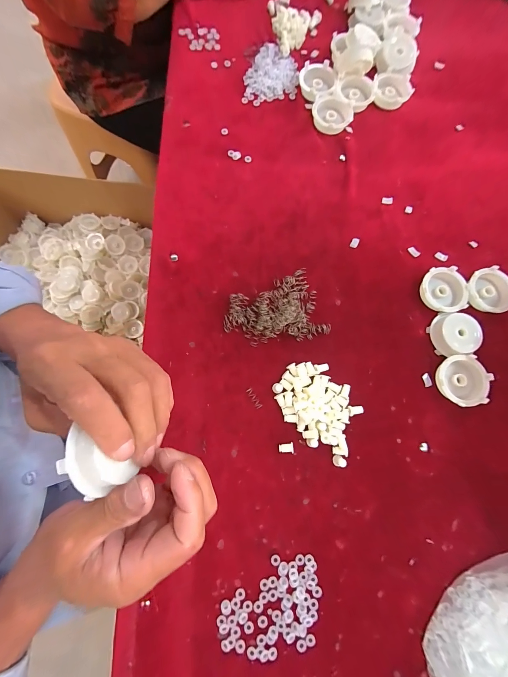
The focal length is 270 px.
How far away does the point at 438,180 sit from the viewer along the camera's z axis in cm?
37.3

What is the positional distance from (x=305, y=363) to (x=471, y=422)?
0.666ft

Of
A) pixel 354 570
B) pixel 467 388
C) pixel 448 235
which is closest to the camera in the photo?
pixel 354 570

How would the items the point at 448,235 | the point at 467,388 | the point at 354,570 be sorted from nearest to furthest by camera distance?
the point at 354,570
the point at 467,388
the point at 448,235

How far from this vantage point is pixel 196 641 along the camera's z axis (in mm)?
254

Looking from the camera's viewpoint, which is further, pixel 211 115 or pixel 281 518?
pixel 211 115

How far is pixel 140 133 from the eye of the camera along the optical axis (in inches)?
25.25

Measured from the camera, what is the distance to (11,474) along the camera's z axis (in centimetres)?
24.7

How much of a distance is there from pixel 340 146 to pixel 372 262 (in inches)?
7.31

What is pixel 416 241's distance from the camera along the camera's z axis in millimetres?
362

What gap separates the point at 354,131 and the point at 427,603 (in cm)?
58.6

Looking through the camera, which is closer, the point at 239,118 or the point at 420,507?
the point at 420,507

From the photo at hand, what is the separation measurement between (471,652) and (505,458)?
0.184 meters

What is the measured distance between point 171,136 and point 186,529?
0.465m

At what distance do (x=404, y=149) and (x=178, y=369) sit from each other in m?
0.432

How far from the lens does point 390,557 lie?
0.907ft

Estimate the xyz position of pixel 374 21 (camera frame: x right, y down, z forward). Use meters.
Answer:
(0.192, -0.507, 0.427)

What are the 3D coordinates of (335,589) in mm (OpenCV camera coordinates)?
(82, 252, 269)

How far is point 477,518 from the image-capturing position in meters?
0.289

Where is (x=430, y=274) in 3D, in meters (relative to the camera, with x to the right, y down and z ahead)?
(0.222, -0.081, 0.337)

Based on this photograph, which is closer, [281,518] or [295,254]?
[281,518]

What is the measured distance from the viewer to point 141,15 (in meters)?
0.406

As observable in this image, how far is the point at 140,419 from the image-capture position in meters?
0.171
